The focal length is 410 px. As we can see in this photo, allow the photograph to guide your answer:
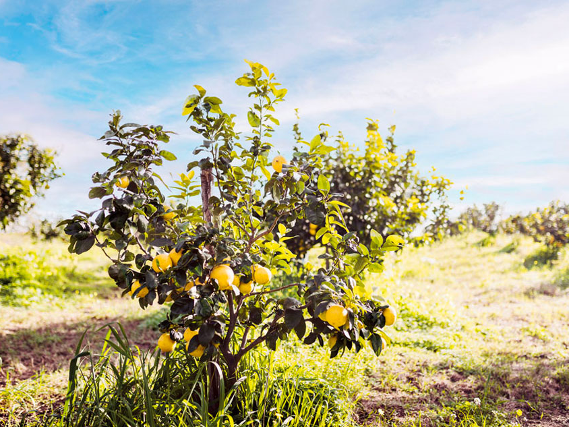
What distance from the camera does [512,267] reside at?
9907mm

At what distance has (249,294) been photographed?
7.00 ft

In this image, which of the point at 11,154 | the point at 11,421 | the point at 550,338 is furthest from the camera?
the point at 11,154

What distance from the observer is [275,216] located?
2.25 metres

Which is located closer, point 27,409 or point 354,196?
point 27,409

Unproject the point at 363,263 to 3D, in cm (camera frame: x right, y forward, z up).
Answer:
(36, 190, -23)

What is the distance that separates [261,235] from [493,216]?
17534 millimetres

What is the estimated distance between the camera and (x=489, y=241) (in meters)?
13.5

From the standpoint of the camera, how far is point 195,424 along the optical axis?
1.96 meters

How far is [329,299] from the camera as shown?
70.6 inches

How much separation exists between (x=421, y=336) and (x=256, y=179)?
313 cm

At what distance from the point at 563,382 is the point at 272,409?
2638 millimetres

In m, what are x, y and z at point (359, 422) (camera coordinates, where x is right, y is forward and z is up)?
(0.45, 2.46, -1.25)

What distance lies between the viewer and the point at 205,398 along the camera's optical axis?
2.20 metres

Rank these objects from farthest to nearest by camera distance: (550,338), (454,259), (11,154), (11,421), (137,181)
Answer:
(454,259), (11,154), (550,338), (11,421), (137,181)

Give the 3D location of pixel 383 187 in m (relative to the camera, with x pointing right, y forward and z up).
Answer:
(1.32, 5.52, 0.34)

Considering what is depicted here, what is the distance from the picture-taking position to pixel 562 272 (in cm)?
869

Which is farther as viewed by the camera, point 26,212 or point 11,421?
point 26,212

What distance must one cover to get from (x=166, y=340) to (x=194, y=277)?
12.5 inches

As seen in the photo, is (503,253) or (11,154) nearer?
(11,154)

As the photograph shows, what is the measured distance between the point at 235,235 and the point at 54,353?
2786mm

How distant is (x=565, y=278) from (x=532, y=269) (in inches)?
54.6

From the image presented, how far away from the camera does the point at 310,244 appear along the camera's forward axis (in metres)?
5.68
